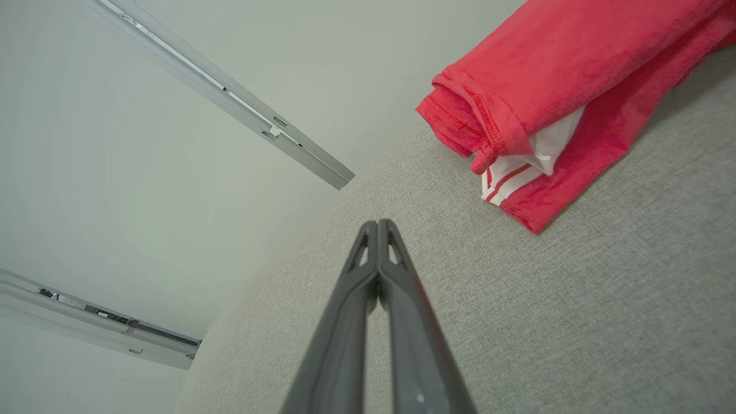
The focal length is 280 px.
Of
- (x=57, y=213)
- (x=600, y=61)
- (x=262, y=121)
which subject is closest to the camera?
(x=600, y=61)

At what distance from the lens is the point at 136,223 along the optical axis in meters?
0.869

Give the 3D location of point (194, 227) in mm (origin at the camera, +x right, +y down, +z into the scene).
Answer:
(-551, 71, 894)

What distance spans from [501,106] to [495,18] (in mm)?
589

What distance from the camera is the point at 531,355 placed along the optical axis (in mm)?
149

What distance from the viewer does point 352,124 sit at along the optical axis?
0.739m

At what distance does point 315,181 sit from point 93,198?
25.90 inches

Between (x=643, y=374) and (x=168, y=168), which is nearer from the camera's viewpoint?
(x=643, y=374)

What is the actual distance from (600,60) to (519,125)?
0.164 feet

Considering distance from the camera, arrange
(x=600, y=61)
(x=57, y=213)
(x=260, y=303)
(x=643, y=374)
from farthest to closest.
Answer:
(x=57, y=213) → (x=260, y=303) → (x=600, y=61) → (x=643, y=374)

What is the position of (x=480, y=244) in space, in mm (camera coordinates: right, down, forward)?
(81, 29, 205)

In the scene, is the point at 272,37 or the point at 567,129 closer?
the point at 567,129

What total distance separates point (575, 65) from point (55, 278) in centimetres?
153.2

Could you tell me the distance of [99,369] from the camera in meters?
0.808

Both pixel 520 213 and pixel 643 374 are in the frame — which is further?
pixel 520 213

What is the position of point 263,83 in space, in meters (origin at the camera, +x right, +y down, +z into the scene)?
(-0.247, -0.288, 0.667)

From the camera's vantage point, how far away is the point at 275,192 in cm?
84.5

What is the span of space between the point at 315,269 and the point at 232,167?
55.3cm

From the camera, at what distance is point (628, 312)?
12.8 centimetres

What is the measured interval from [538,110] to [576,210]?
6.5 cm

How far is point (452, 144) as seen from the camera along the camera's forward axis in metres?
0.241

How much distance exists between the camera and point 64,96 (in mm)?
638

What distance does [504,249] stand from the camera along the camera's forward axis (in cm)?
18.9
